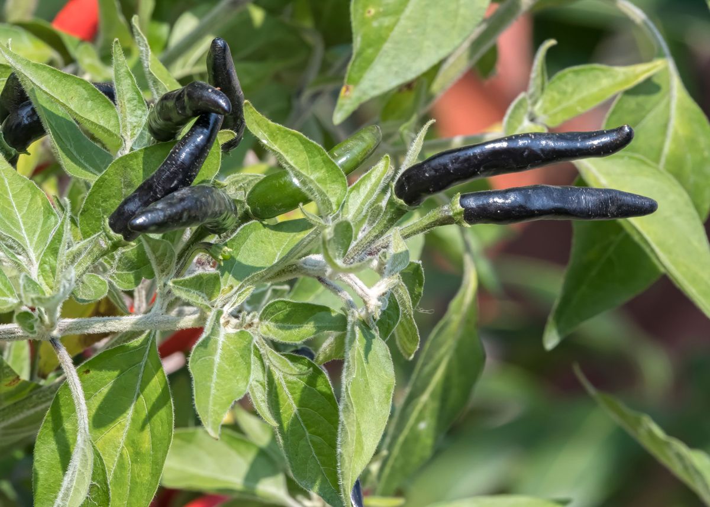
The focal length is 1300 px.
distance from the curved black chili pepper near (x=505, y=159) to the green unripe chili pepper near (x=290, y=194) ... 1.9 in
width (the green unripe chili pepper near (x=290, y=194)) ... 0.3 in
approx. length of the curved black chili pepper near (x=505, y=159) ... 2.0 in
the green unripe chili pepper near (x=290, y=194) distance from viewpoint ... 11.2 in
